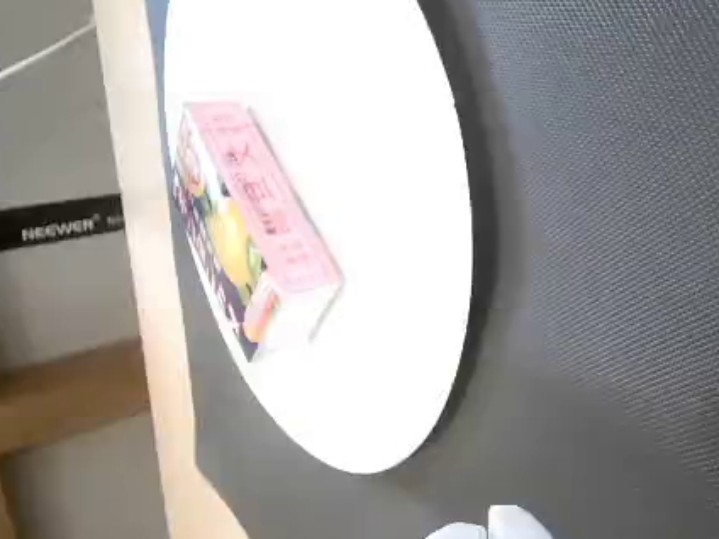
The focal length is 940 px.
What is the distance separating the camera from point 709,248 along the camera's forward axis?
12.8 centimetres

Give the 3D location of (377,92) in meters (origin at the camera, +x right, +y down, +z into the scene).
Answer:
(0.003, -0.036, 0.189)

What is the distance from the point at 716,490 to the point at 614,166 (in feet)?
0.18

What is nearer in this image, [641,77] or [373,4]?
[641,77]

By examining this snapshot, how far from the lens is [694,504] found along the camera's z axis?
0.14m

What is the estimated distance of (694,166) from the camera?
0.13 meters

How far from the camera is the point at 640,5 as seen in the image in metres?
0.13

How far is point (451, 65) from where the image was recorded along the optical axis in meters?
0.17

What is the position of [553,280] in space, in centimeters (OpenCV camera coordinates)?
(3.3, 0.2, 15.9)

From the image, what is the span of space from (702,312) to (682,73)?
3.6 cm

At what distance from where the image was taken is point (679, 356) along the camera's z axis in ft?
0.46

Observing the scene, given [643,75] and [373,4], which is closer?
[643,75]

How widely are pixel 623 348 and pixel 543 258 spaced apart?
0.02 m

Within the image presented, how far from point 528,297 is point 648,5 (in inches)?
2.37

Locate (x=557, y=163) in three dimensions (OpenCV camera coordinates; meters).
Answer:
(0.032, -0.017, 0.150)

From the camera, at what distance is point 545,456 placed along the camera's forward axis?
17.4 cm

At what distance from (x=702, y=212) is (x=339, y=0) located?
0.10m

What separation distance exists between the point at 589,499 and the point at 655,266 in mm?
52

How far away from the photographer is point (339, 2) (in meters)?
0.19

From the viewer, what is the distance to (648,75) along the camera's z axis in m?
0.13
